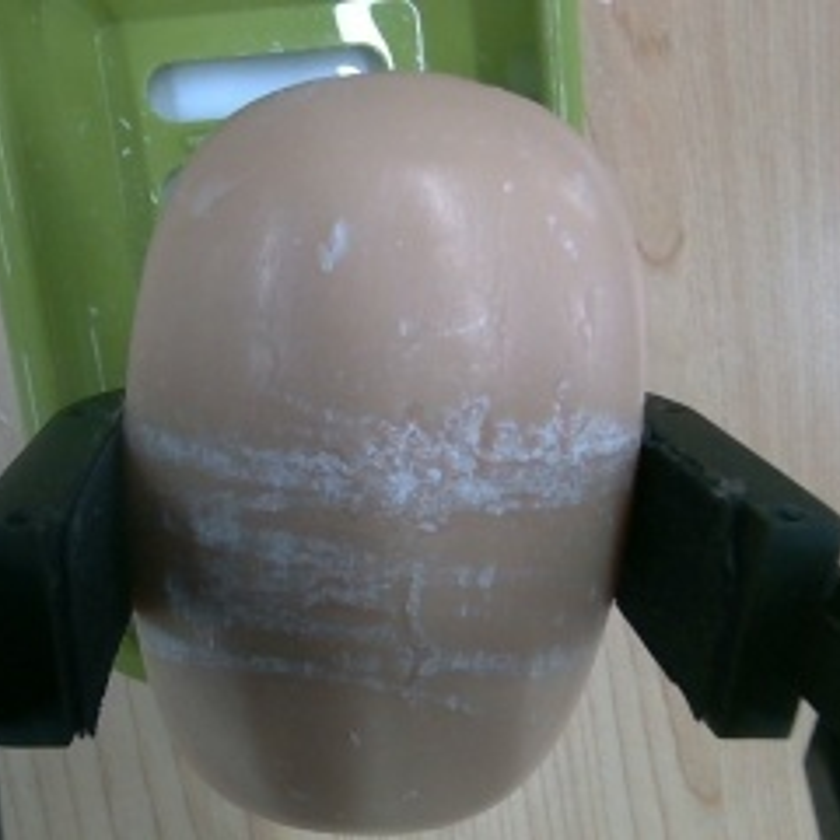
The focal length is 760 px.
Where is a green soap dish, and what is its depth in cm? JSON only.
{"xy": [99, 78], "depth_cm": 12.3}
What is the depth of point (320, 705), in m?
0.072
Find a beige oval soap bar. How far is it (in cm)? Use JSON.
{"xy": [383, 404], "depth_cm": 6.3}
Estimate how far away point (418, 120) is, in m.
0.064
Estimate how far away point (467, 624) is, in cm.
6.9
